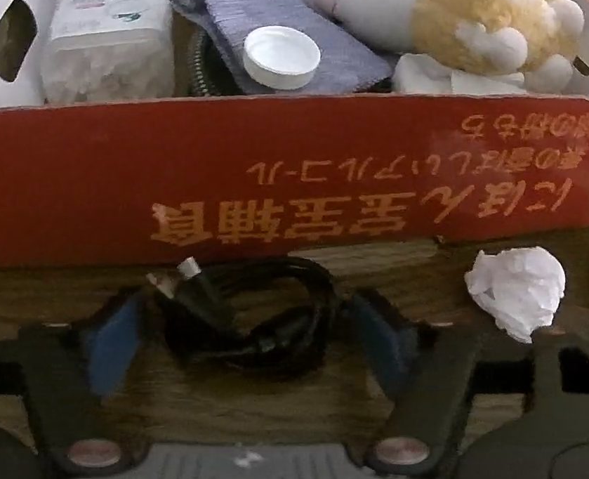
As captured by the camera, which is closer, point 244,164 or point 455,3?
point 244,164

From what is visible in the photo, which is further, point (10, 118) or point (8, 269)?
point (8, 269)

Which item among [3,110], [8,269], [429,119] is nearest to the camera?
[3,110]

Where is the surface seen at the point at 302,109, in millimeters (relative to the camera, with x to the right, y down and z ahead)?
(2, -34, 136)

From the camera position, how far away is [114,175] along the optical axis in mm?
143

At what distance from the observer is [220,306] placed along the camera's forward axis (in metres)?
0.153

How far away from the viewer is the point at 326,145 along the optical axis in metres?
0.147

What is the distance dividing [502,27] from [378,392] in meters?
0.147

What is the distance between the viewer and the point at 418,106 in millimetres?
141

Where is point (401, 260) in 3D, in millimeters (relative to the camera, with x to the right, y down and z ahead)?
(40, 8, 194)

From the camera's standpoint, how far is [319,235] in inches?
7.06

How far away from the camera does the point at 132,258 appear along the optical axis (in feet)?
0.574

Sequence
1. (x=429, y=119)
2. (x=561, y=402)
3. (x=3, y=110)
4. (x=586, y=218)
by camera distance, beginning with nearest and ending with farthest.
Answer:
(x=561, y=402), (x=3, y=110), (x=429, y=119), (x=586, y=218)

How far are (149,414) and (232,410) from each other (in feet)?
0.081

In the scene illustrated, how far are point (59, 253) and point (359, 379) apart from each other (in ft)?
0.355

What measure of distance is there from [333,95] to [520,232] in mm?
111

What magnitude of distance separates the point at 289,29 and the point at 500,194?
4.22 inches

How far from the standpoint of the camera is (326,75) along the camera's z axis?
206 millimetres

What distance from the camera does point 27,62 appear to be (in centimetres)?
22.1

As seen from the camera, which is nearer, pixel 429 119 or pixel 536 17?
pixel 429 119

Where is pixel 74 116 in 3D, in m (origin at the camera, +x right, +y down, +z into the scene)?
(-0.057, -0.031, 0.125)

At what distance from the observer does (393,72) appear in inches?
9.05

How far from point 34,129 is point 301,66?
0.350 feet
